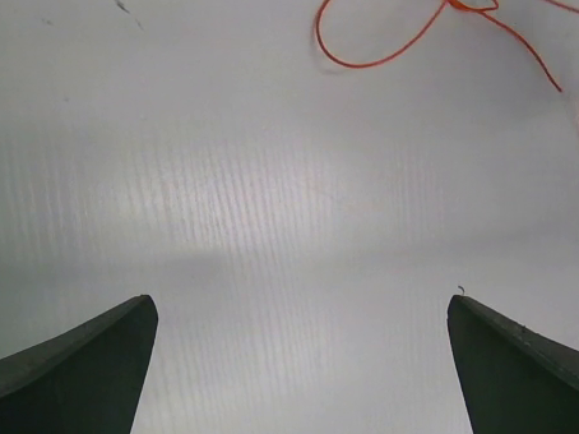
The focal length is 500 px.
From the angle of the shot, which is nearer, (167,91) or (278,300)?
(167,91)

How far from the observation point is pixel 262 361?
0.888ft

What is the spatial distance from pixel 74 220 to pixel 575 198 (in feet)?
1.094

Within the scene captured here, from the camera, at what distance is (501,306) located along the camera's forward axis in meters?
0.335

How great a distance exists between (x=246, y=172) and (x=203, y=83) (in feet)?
0.161

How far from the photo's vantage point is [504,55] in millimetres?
329

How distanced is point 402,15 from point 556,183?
0.538 ft

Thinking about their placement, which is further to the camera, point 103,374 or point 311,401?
point 311,401

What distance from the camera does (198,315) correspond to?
25.7cm

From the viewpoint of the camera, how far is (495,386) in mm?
111

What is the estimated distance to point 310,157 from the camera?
27.9cm

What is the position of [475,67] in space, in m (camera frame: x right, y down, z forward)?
(0.118, -0.095, 0.320)

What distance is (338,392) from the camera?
0.289 metres

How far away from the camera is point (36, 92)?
229 millimetres

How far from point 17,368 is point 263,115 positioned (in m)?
0.198

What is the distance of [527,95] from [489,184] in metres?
0.068

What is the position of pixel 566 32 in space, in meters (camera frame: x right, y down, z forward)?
(0.194, -0.129, 0.349)

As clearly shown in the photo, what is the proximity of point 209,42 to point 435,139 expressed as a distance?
0.146 metres

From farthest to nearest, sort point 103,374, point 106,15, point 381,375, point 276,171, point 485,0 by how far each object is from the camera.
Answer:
1. point 485,0
2. point 381,375
3. point 276,171
4. point 106,15
5. point 103,374

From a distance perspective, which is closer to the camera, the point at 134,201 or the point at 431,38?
the point at 134,201

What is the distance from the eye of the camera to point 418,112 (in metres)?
0.305

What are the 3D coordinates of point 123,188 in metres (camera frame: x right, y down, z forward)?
(-0.079, -0.013, 0.243)

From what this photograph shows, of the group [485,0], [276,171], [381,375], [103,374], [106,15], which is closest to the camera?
[103,374]
